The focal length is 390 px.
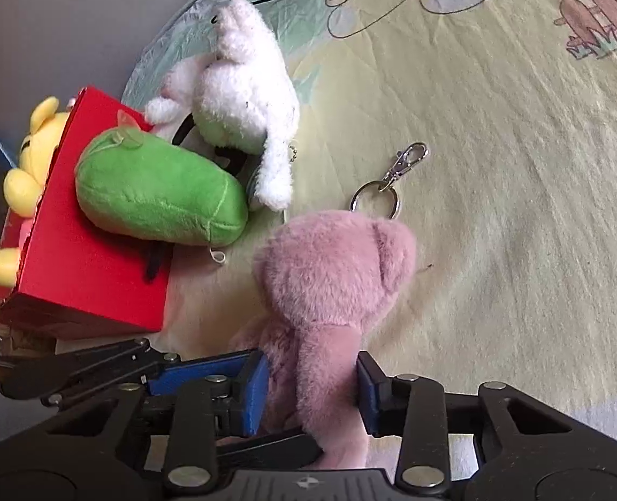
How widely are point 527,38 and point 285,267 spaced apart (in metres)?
0.191

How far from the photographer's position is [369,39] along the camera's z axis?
27.4cm

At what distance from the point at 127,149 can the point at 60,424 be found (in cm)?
22.1

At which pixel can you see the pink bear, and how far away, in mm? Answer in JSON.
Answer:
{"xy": [336, 279], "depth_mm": 158}

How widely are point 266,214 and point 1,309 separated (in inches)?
10.57

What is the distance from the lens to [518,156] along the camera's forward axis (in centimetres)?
17.2

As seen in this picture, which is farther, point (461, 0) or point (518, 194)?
point (461, 0)

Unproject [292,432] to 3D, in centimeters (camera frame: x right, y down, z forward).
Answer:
(-0.6, 6.7, 13.7)

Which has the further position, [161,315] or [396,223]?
[161,315]

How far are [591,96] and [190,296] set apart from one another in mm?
305

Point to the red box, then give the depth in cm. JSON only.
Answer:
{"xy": [90, 268], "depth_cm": 28.3}

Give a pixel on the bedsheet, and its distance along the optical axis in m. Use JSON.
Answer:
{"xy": [550, 194], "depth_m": 0.156}

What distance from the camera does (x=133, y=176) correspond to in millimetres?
246

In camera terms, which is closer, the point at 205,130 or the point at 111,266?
the point at 205,130

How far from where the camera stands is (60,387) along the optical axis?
159 millimetres

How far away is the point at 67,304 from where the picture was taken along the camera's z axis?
0.261 meters

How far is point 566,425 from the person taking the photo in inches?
2.49

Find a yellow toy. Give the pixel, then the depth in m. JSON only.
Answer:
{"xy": [28, 167], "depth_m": 0.269}

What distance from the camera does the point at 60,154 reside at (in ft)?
0.902

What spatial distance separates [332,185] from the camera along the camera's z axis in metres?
0.248

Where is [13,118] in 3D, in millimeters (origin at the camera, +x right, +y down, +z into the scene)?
(-850, -389, 875)
